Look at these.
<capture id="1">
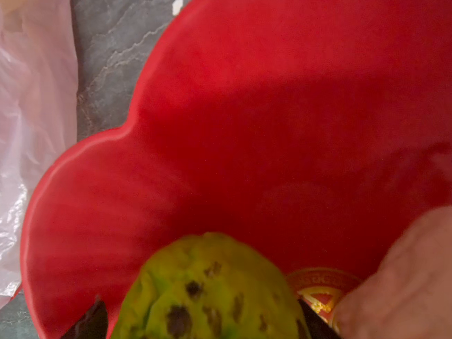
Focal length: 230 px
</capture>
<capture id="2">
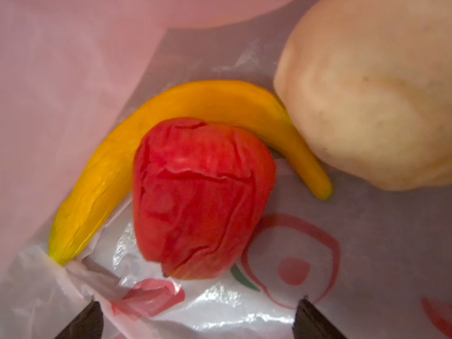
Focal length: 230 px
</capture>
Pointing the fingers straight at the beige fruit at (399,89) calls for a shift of 2 inches right and 3 inches up.
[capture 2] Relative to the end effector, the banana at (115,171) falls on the left.
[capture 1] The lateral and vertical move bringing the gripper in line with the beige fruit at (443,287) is 3 inches right and 1 inch up.
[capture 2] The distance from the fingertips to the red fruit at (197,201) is 2 inches.
